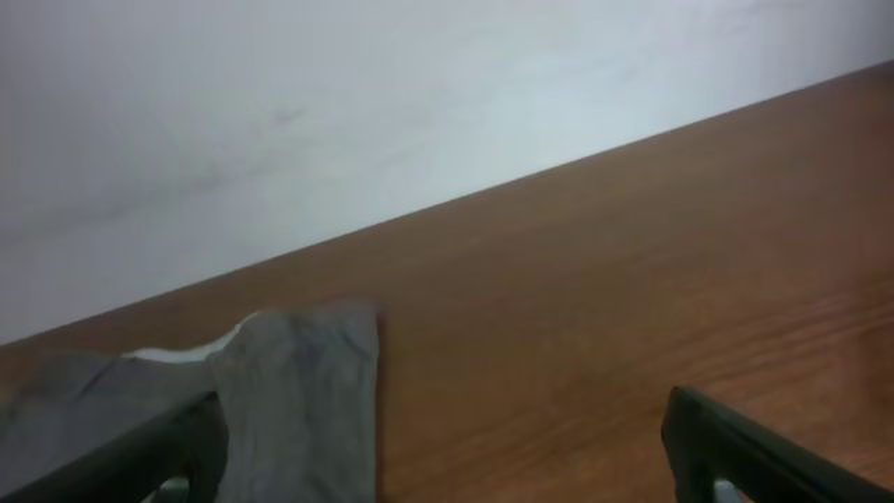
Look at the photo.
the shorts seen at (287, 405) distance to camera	289 mm
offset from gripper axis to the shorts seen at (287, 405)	103 mm left / 143 mm down
